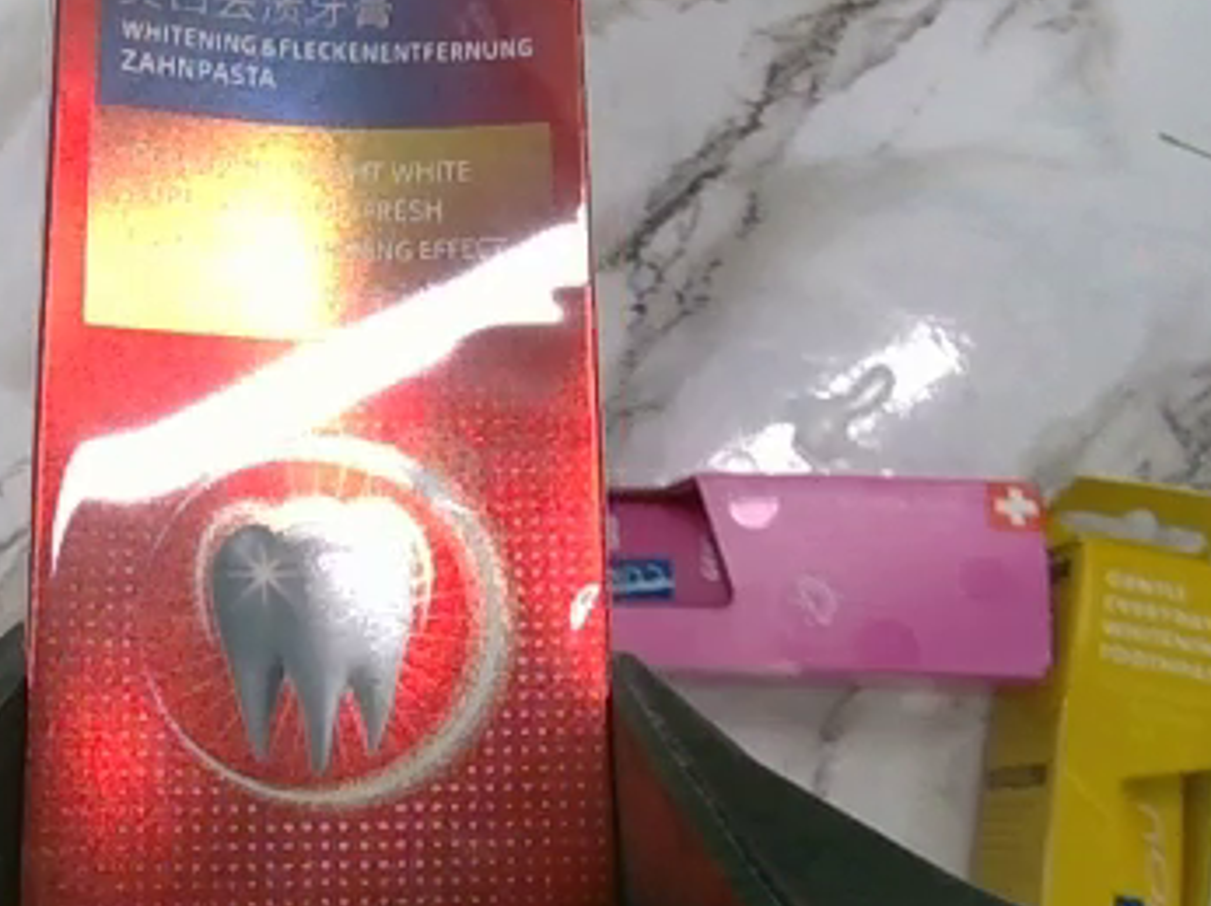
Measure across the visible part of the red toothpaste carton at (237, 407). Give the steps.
Physical size ≈ 5.2 cm
Edges: (41, 413), (594, 398)
Size in pixels = sqrt((594 - 41)^2 + (413 - 398)^2) = 553 px
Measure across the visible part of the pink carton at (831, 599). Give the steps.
Physical size ≈ 3.7 cm
Edges: (831, 477), (831, 680)
Size in pixels = 680 - 477 = 203 px
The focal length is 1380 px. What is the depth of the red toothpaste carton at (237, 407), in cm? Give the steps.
Depth = focal length * physical size / size in pixels = 1380 * 5.2 / 553 = 13.0 cm
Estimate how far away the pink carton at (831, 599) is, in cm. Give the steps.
Depth = focal length * physical size / size in pixels = 1380 * 3.7 / 203 = 25.2 cm
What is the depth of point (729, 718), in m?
0.28
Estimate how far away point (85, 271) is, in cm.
13.0
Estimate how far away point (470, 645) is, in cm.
12.6
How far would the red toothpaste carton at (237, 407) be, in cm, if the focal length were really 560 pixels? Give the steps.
Depth = focal length * physical size / size in pixels = 560 * 5.2 / 553 = 5.3 cm
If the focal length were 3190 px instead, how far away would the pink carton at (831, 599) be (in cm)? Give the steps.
Depth = focal length * physical size / size in pixels = 3190 * 3.7 / 203 = 58.1 cm
